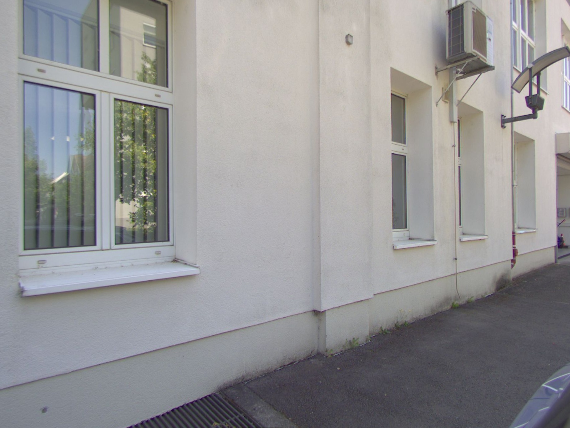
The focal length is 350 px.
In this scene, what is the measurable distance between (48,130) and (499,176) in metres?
7.71

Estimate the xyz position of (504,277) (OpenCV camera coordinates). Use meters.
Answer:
(4.42, 1.23, 7.37)

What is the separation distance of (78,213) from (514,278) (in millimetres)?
8259

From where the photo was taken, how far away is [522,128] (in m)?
8.68

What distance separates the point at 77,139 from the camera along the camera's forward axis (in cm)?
296

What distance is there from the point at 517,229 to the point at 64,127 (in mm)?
9024

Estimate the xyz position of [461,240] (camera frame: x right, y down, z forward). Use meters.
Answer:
(2.93, 0.43, 6.01)

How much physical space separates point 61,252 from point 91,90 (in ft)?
3.91

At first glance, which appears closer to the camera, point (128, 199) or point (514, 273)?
point (128, 199)

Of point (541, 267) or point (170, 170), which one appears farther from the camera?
point (541, 267)

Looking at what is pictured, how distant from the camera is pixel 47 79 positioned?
8.00ft

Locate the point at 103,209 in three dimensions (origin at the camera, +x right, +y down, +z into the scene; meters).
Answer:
(-1.41, -0.03, 2.67)

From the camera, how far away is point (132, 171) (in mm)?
3320

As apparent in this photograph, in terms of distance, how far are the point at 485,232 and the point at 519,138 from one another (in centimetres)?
433

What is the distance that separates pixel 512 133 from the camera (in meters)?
8.93

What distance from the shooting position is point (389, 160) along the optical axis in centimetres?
534

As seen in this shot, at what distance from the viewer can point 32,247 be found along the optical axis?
2.34m

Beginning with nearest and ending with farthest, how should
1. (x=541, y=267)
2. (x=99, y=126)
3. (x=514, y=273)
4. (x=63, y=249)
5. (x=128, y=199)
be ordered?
(x=63, y=249)
(x=99, y=126)
(x=128, y=199)
(x=514, y=273)
(x=541, y=267)

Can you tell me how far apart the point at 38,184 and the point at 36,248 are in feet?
1.78

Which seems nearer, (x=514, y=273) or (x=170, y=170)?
(x=170, y=170)

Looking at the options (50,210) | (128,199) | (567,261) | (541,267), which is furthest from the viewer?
(567,261)

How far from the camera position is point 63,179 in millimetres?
2885

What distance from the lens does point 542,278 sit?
8.34m
